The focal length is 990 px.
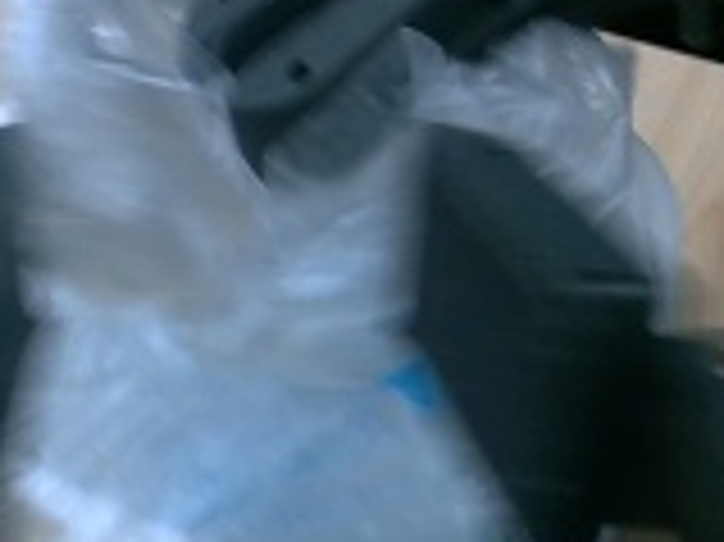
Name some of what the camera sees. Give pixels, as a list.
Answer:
- crumpled clear plastic bag [184,261]

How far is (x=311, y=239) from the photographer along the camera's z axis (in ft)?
0.47

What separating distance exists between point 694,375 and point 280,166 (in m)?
0.07

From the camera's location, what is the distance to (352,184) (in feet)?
0.47

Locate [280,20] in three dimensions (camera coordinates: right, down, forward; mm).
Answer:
(-10, -31, 123)

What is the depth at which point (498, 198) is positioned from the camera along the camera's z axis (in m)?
0.09

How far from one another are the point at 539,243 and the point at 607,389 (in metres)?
0.01

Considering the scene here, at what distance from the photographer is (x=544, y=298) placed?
0.259ft

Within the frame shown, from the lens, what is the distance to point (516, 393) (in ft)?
0.28

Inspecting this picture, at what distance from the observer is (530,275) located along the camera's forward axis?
0.08m

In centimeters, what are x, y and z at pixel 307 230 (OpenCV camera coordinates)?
(-0.8, -0.6, 14.2)

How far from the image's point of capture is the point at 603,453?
84 millimetres

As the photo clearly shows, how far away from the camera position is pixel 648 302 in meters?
0.08
